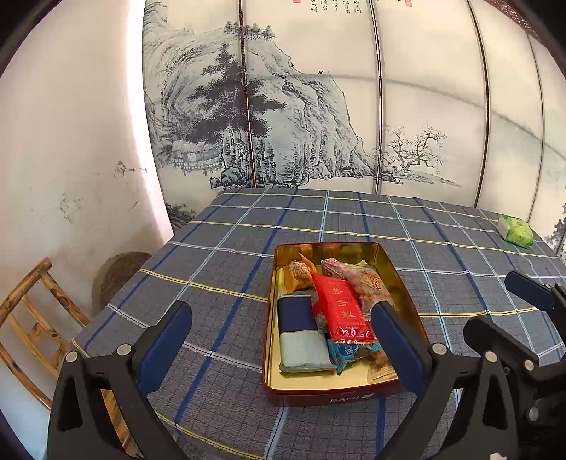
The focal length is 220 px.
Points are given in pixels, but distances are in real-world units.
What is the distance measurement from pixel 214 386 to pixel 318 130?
799 mm

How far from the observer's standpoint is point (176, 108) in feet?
2.338

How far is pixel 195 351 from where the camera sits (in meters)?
0.239

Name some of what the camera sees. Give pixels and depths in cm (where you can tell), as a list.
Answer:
- painted landscape screen [318,105]: 66.7 cm
- table [219,268]: 38.5 cm
- red packet [341,311]: 23.1 cm
- green snack packet [514,230]
- wooden chair [32,318]
- round woven stool [118,268]: 72.6 cm

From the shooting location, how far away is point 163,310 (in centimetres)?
29.7

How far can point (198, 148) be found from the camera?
80.9 cm

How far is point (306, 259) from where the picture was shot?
1.113 feet

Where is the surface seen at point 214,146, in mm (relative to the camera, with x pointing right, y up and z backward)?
(-271, 381, -797)

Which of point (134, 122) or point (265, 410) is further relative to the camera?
point (134, 122)

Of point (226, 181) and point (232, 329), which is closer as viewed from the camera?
point (232, 329)

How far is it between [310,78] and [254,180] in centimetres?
46.4

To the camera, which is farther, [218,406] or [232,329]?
[232,329]

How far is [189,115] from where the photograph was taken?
728mm

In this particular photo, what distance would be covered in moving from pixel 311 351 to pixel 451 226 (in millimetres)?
539

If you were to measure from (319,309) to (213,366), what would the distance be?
150 millimetres

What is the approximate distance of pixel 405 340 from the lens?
72mm

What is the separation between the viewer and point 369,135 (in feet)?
2.280

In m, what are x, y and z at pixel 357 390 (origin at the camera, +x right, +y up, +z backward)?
(0.066, -0.131, -0.150)
